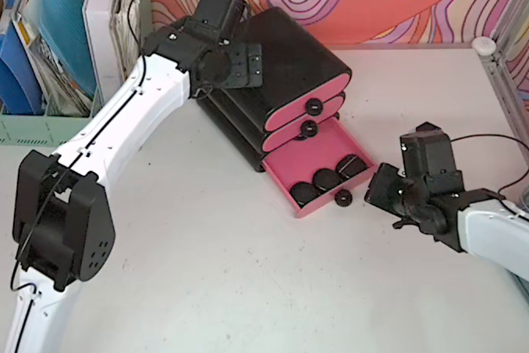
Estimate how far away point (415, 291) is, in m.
0.902
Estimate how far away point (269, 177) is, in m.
0.999
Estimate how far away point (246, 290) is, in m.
0.897
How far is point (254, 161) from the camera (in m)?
0.999
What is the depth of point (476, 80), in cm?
119.3
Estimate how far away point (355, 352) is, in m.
0.844
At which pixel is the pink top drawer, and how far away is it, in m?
(314, 105), 0.929 m
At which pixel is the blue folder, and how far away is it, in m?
(16, 80), 0.949 m
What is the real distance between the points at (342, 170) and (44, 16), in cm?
56.8
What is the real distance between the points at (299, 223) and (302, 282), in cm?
9.9
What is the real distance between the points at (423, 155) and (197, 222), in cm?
39.4
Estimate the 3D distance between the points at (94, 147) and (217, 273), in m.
0.423
